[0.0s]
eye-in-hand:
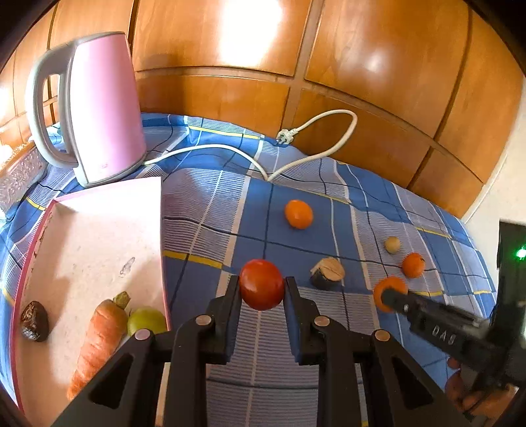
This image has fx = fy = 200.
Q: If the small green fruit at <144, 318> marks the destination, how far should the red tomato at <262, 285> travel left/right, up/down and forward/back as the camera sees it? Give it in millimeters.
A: left: 84, down: 33, forward: 11
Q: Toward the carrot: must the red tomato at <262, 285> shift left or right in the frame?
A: left
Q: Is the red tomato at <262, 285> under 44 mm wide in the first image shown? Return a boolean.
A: True
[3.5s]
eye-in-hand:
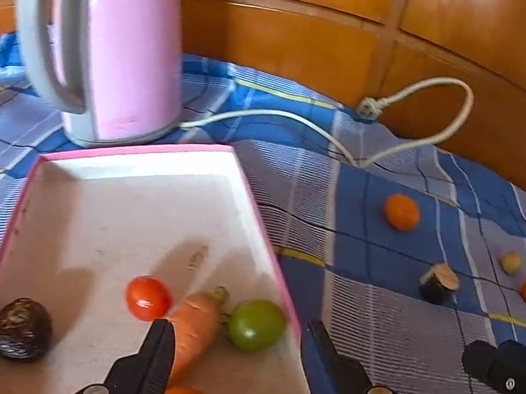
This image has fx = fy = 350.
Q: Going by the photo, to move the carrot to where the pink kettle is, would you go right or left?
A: left
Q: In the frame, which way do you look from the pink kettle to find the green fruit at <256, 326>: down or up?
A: down
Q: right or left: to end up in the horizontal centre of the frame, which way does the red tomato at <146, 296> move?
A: right
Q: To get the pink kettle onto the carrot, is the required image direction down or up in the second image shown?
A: down
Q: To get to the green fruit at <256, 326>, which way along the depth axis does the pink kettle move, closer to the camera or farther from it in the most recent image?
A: closer
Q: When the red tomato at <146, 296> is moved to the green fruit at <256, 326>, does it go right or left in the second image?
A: right
